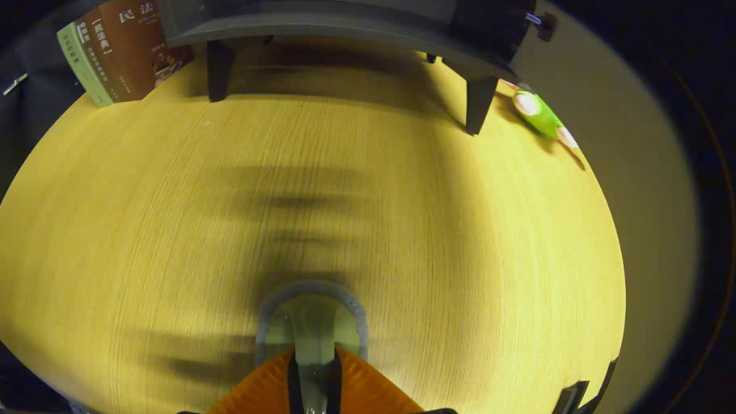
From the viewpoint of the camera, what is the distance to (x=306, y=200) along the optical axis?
221mm

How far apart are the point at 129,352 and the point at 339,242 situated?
0.210 m

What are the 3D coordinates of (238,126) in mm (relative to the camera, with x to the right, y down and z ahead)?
(-135, -107, 256)

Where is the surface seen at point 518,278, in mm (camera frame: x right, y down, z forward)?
(156, 73, 228)

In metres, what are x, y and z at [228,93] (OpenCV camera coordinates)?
(-0.172, -0.184, 0.290)

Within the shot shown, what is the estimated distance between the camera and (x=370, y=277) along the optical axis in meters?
0.196

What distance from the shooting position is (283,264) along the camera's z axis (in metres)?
0.187

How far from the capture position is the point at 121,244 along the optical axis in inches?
6.23

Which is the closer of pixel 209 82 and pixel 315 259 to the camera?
pixel 315 259

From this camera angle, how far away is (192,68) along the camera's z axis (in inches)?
12.90

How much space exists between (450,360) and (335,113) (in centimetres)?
30.6

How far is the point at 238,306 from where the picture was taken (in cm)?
16.1

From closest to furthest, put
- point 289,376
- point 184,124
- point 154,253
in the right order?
point 289,376
point 154,253
point 184,124

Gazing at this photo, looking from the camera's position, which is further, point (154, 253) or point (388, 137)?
point (388, 137)

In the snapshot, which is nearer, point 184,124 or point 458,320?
point 458,320

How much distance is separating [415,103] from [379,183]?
0.177m

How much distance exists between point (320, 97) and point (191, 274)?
0.272 meters

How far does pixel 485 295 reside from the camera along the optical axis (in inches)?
8.27

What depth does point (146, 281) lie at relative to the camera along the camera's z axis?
149 millimetres

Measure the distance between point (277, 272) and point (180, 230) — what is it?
3.77 inches

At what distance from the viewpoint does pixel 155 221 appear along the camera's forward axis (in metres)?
0.178

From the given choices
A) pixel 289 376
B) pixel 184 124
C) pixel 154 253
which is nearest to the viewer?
pixel 289 376

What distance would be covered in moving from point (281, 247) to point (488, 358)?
21.1cm
